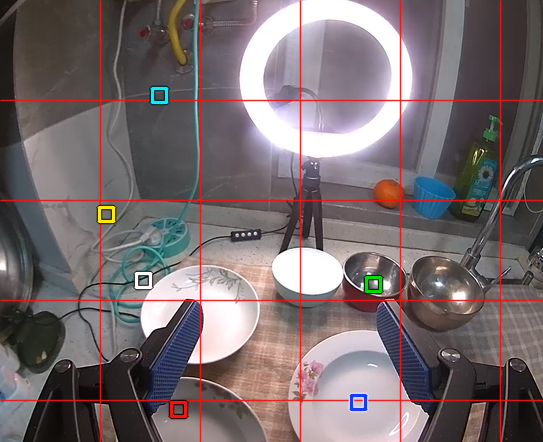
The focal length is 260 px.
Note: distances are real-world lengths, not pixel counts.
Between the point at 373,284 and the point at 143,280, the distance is 43.9 centimetres.
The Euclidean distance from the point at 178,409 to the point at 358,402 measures 22.6 centimetres.
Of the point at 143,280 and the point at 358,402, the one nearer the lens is the point at 358,402.
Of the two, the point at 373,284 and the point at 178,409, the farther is the point at 373,284.
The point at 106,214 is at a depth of 50.8 centimetres.
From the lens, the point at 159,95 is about 48.4 centimetres away.
